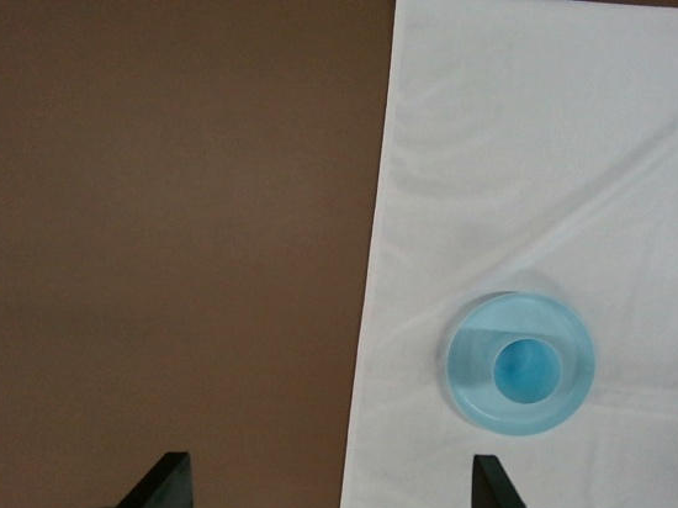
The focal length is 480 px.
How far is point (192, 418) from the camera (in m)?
0.64
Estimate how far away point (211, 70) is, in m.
0.58
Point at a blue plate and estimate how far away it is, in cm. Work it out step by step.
Location: (520, 354)
Edges: (454, 338), (587, 391)
Size in pixels = √((587 - 454)² + (391 - 338)²) = 143 px
Actual size ≈ 18.2 cm
Depth = focal length × actual size / size in pixels = 480 × 18.2 / 143 = 61.1 cm
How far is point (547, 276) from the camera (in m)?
0.59
